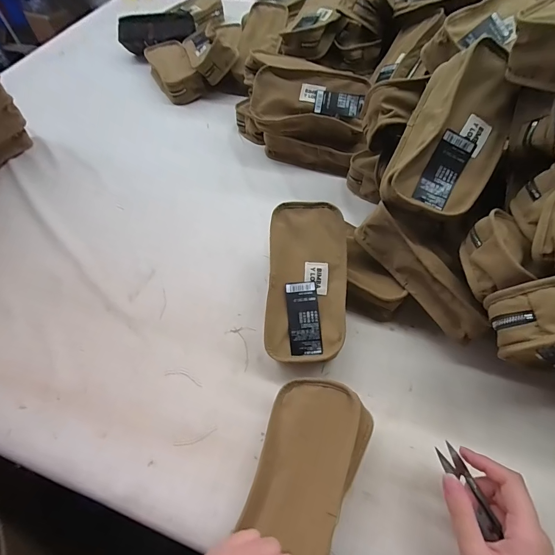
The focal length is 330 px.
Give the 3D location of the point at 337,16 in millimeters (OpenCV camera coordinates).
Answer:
(114, -499, 638)

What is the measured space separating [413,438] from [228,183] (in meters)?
0.48

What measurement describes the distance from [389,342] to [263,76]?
45.0 cm

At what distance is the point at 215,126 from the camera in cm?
69.0

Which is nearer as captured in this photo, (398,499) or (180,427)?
(398,499)

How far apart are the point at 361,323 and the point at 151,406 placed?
0.28 m

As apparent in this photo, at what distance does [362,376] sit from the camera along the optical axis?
0.40 meters

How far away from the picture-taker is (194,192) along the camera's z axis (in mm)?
601

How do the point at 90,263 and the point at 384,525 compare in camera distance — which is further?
the point at 90,263

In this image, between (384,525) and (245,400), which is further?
(245,400)

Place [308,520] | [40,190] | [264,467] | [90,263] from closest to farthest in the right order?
[308,520]
[264,467]
[90,263]
[40,190]

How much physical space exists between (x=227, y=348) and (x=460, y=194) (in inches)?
12.61

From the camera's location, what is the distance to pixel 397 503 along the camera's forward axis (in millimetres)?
322

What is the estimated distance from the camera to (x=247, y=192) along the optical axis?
0.59 m

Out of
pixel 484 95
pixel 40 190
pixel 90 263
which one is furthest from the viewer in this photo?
pixel 40 190

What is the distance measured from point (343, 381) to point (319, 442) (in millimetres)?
111

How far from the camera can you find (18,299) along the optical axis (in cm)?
48.0

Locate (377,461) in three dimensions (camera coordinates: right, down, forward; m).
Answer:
(0.102, 0.188, 0.342)

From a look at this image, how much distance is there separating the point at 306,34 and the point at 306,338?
56.1 cm

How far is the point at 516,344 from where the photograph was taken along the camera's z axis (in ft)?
0.89

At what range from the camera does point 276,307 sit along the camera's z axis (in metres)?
0.38

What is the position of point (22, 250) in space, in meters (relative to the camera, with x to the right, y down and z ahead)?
(-0.403, -0.042, 0.528)

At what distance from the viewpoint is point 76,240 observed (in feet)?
1.70
